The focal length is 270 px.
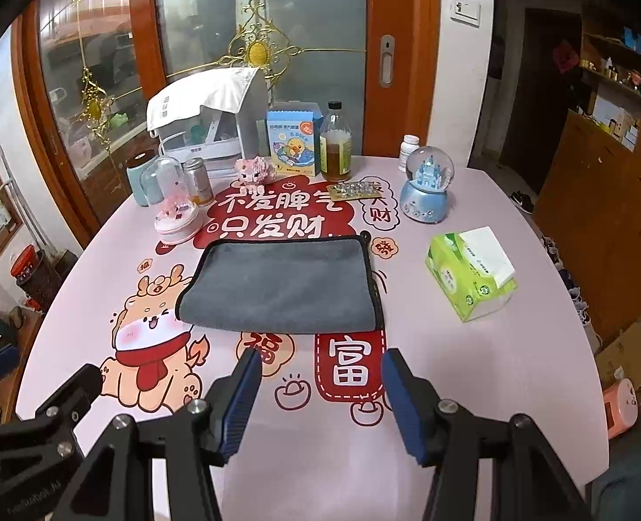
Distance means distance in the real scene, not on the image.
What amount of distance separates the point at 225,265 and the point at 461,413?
431 millimetres

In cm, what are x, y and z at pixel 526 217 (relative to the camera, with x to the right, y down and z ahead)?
(180.4, -42.1, 185.3)

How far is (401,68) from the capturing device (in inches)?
23.16

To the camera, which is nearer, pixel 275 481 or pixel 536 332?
pixel 275 481

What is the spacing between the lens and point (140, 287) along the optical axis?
0.429 m

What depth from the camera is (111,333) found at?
355mm

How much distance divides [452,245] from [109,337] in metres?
0.597

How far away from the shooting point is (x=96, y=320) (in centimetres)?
37.3

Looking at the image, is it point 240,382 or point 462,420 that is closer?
point 462,420

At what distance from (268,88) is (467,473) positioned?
2.801ft

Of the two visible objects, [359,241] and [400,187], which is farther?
[400,187]

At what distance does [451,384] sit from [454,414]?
11.23 inches

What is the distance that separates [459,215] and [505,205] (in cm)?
19.6

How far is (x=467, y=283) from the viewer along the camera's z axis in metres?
0.341

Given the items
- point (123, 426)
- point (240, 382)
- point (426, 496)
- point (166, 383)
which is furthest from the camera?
point (166, 383)

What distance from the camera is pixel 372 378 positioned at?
12.28 inches

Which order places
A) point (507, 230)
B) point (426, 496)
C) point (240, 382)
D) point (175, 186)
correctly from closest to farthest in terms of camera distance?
point (240, 382) → point (426, 496) → point (175, 186) → point (507, 230)

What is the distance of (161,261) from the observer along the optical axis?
0.475 meters

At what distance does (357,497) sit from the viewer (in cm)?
20.6

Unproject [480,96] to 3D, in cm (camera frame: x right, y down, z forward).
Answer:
(47.0, -50.1, 59.1)

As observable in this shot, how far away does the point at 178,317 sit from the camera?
1.161ft

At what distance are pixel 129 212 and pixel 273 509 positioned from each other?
777 mm

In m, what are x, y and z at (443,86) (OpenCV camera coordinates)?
(0.346, -0.506, 0.595)
